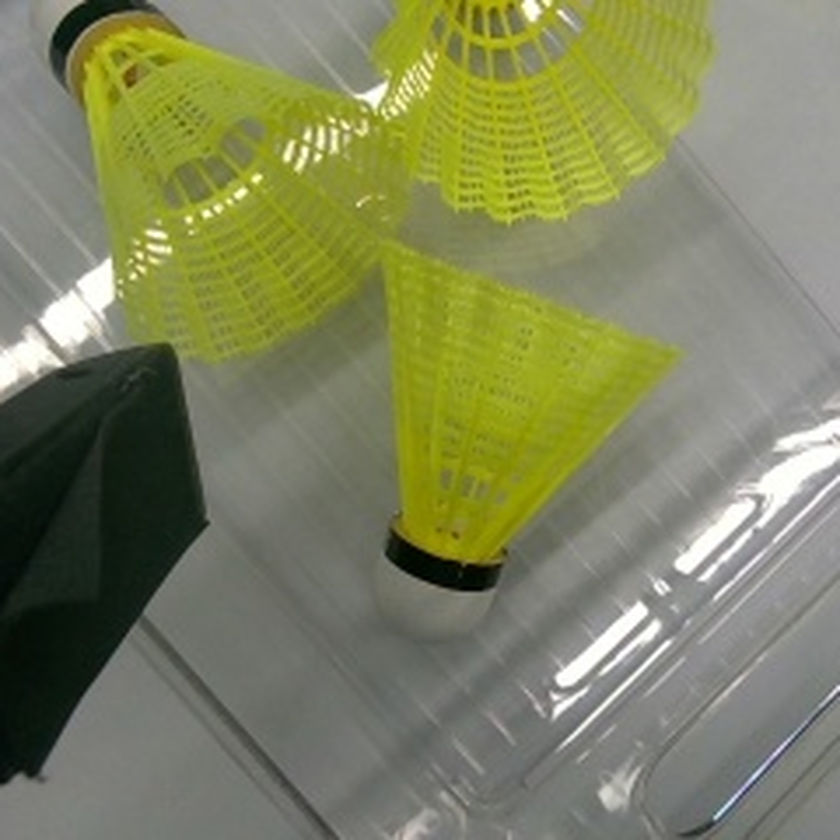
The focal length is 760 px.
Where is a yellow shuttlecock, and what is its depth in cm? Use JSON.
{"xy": [309, 190], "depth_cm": 16.4}
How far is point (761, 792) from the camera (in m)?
0.194
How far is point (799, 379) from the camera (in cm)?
20.2
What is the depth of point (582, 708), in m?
0.187
